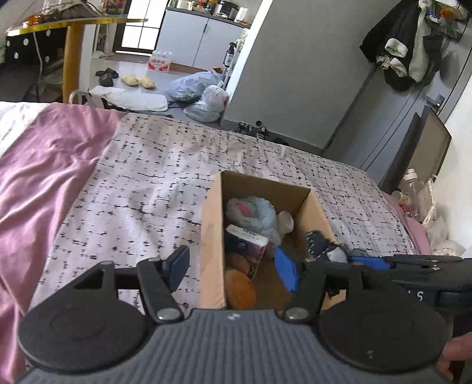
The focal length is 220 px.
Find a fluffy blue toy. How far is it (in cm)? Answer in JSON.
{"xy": [254, 209], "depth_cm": 31.9}
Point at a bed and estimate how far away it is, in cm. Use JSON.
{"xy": [147, 177], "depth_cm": 39.2}
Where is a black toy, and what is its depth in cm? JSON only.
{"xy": [319, 241], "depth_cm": 19.8}
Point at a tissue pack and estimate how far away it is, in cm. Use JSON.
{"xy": [246, 245], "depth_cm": 25.8}
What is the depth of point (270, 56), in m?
1.222
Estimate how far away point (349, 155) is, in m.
1.529
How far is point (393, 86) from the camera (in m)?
1.016
